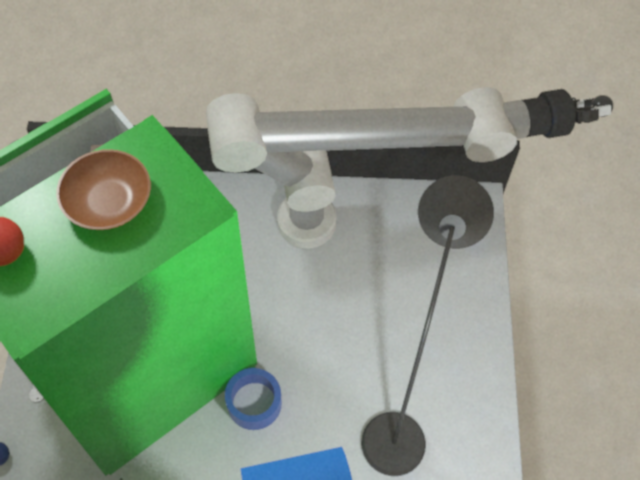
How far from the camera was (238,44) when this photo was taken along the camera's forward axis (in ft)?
9.390

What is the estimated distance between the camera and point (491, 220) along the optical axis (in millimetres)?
1476

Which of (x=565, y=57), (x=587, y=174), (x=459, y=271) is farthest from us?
(x=565, y=57)

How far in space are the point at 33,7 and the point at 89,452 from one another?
191.7 centimetres

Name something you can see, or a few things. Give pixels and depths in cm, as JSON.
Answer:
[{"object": "bowl", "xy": [103, 189], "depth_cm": 118.7}]

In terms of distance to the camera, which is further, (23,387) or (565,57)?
(565,57)

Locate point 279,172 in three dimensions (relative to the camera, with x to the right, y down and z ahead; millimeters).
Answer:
(-70, -117, 1571)

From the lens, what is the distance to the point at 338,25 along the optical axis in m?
2.905

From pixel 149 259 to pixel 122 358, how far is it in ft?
0.639

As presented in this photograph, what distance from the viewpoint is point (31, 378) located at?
1140 mm

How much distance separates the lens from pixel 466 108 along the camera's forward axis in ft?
5.135

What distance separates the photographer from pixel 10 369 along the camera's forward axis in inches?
65.49

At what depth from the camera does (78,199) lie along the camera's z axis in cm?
117.7

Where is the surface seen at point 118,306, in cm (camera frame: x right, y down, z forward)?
(-25.4, 8.4, 114.6)

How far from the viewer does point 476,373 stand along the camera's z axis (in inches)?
65.83

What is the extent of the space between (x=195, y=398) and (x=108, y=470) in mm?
189

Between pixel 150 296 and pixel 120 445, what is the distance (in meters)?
0.429

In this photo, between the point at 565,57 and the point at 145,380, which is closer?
the point at 145,380
